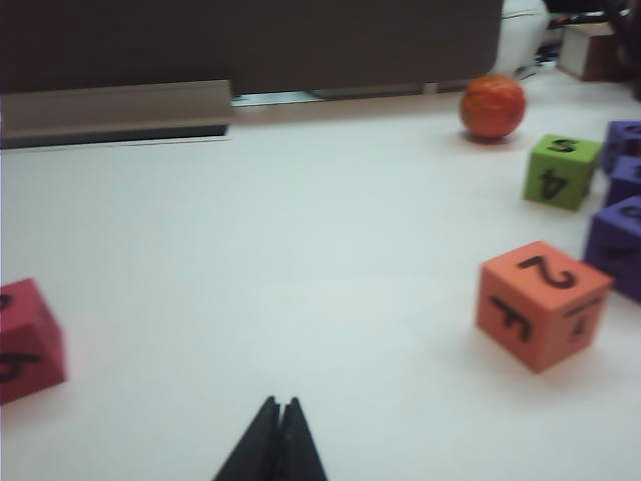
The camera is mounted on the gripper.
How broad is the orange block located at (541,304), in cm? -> 7.8
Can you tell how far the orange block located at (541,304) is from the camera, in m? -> 0.244
